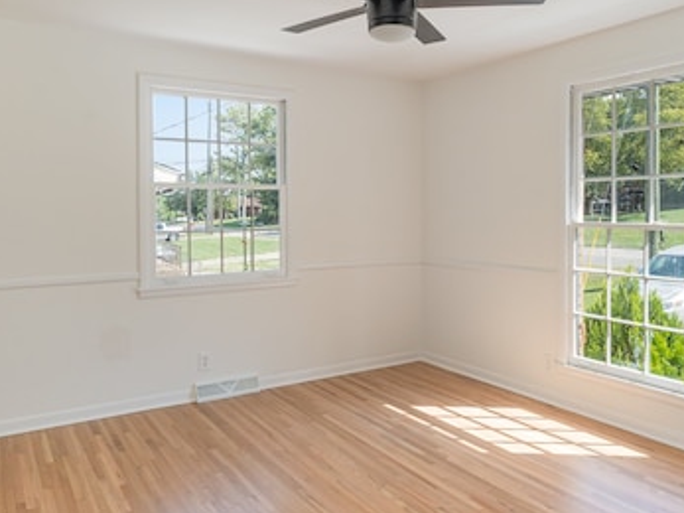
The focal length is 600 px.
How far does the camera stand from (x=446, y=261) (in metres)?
5.46

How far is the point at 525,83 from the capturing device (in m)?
4.46

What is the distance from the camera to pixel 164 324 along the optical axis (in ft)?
15.1

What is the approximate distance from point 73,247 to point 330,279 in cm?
204

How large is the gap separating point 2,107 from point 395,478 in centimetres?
332

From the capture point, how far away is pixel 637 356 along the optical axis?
3871 mm

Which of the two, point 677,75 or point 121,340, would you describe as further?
point 121,340

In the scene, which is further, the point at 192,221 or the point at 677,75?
the point at 192,221

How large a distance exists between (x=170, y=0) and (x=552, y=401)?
3.71 meters

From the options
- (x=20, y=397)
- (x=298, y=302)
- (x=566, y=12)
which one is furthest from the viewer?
(x=298, y=302)

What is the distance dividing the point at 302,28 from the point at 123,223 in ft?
7.07

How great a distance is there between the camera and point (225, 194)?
15.8ft

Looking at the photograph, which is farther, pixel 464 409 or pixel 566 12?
pixel 464 409

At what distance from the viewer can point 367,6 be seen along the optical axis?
2.65 meters

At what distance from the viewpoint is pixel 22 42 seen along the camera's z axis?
13.0ft

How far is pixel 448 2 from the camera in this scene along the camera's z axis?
8.27 ft

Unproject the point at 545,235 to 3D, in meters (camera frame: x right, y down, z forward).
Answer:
(1.53, -0.16, 4.40)

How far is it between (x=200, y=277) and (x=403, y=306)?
6.44ft

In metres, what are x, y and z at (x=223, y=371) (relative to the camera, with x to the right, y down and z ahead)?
(-0.90, 0.88, 4.83)

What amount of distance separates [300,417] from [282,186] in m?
1.86

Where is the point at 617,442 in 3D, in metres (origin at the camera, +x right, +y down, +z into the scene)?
(1.71, 1.14, 3.66)

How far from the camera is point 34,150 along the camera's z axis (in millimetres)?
4057

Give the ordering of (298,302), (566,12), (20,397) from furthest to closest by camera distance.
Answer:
(298,302) > (20,397) > (566,12)
